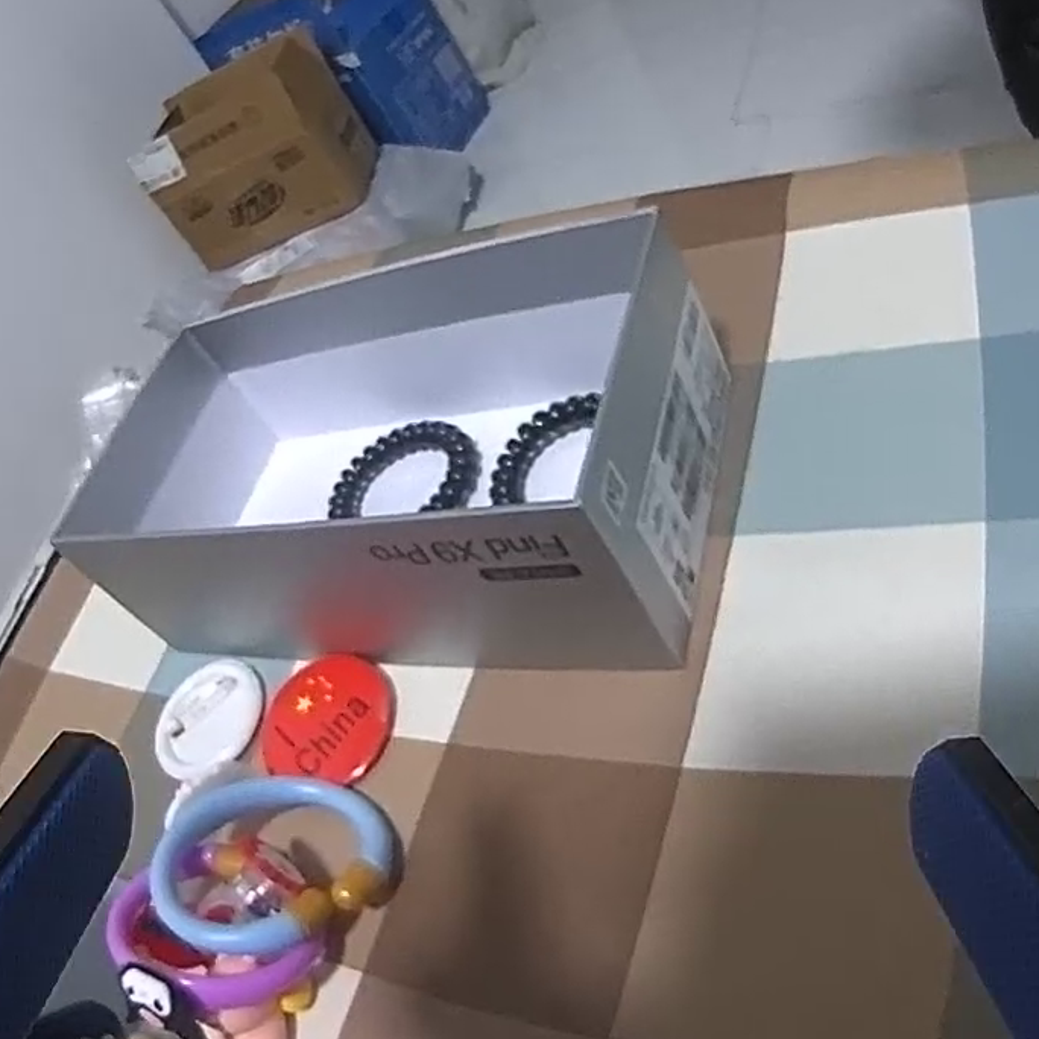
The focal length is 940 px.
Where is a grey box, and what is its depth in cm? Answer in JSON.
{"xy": [216, 467], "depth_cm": 32.5}
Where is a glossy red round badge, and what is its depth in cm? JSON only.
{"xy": [327, 720], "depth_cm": 24.4}
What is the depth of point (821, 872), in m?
0.167
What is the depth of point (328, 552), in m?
0.212
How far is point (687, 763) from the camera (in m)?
0.197
